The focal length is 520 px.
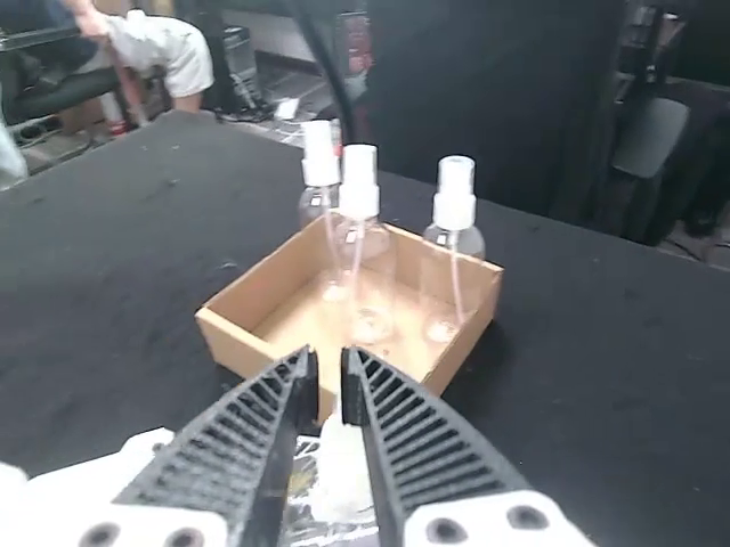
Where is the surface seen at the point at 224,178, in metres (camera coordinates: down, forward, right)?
(-0.092, 0.525, -0.133)

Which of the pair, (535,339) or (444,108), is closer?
(535,339)

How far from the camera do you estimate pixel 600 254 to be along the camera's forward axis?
0.414 m

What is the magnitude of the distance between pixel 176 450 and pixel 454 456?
0.151 ft

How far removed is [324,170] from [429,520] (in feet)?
0.879

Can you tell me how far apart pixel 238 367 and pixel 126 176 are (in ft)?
0.976

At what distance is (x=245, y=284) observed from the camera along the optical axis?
13.98 inches

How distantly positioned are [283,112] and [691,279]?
1992 mm

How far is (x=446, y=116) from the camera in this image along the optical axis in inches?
24.94

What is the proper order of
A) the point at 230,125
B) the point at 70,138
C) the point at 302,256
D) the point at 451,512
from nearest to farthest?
the point at 451,512 < the point at 302,256 < the point at 230,125 < the point at 70,138

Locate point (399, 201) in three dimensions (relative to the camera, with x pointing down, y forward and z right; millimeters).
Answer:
(-63, 482, 41)

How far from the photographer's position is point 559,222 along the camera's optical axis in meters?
0.445

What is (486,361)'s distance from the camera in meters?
0.349

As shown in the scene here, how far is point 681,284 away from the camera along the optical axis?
38.7 centimetres

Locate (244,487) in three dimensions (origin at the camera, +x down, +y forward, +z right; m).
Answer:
(0.033, 0.079, -0.017)

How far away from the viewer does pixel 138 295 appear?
0.415 metres

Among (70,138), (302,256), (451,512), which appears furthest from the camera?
(70,138)

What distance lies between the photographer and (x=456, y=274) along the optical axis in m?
0.315

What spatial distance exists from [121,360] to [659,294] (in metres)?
0.391

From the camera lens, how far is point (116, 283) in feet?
1.400

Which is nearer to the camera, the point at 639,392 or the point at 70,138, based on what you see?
the point at 639,392

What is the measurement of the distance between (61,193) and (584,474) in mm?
522
